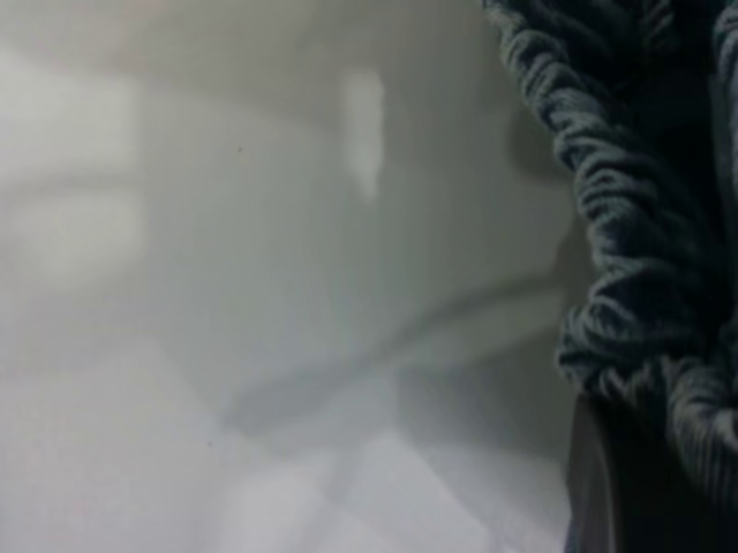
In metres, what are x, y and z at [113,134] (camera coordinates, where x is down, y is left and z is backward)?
(-0.050, 0.087, -0.235)

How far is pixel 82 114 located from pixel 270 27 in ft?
0.223

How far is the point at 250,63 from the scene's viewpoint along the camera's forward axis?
0.240m

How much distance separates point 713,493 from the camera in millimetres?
96

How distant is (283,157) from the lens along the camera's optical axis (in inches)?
9.66

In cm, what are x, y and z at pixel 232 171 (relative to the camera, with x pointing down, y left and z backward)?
(-3.9, 5.0, -24.3)

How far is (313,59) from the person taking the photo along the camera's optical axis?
24.1 cm

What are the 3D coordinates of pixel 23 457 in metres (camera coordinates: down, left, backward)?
(0.058, 0.117, -0.237)

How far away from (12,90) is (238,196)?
0.251ft

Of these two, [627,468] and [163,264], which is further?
[163,264]

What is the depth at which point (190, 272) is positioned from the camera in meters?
0.243

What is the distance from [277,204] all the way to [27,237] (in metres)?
0.081

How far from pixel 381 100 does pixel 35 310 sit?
13.3 centimetres

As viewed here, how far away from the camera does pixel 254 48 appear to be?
0.239 m

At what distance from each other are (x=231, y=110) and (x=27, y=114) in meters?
0.064

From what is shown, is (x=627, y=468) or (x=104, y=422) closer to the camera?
(x=627, y=468)

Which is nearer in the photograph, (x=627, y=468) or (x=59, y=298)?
(x=627, y=468)

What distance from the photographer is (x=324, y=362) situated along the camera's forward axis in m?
0.239

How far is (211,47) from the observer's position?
23.7 centimetres

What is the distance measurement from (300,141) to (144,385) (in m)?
0.099

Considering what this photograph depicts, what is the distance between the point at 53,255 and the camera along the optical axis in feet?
0.770
